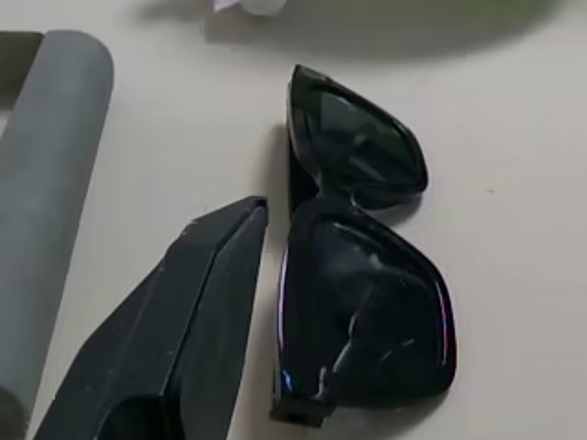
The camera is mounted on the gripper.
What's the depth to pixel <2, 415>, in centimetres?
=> That's 18.8 centimetres.
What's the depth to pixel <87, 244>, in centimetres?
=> That's 24.7 centimetres.
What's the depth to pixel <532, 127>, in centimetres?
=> That's 30.1 centimetres.
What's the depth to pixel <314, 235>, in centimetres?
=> That's 21.6 centimetres.
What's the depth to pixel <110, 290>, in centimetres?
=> That's 23.3 centimetres.
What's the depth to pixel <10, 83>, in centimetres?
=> That's 29.9 centimetres.
